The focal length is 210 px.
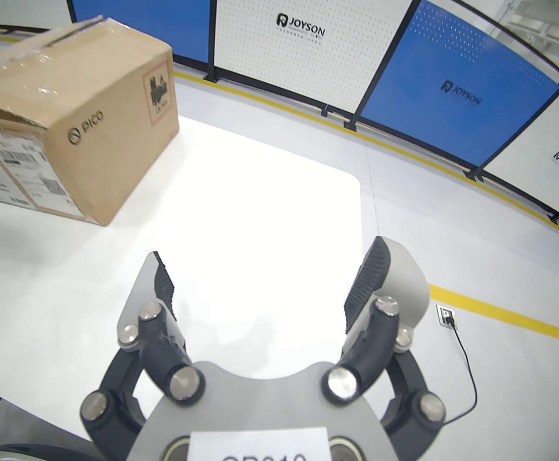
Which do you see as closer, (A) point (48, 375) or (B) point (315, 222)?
(A) point (48, 375)

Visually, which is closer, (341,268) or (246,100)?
(341,268)

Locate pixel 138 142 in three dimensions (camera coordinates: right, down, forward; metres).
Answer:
(-0.223, -0.150, 0.343)

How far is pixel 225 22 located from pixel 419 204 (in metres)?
2.240

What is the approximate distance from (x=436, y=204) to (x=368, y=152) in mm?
704

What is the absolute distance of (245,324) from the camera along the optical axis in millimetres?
287

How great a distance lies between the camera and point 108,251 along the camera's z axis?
300mm

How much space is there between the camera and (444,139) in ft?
6.493

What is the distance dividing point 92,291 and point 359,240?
432 mm

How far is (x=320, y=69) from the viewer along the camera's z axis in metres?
1.823

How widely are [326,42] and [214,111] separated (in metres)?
1.131

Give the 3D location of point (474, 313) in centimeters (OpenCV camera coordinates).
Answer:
(119.4, 47.1, 116.4)

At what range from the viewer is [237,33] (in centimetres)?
173.5

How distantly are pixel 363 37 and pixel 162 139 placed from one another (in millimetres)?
2064

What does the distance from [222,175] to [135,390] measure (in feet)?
1.163

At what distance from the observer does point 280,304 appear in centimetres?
31.1

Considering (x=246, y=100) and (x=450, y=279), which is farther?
(x=246, y=100)

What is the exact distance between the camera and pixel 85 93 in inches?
9.10

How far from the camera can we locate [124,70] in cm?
27.5

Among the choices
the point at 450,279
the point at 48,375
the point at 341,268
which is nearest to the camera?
the point at 48,375

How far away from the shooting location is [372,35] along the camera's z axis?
1541mm

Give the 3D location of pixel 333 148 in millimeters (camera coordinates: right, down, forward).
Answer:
(526, -707, 1759)

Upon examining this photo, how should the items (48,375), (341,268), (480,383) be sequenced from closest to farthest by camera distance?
(48,375) → (341,268) → (480,383)
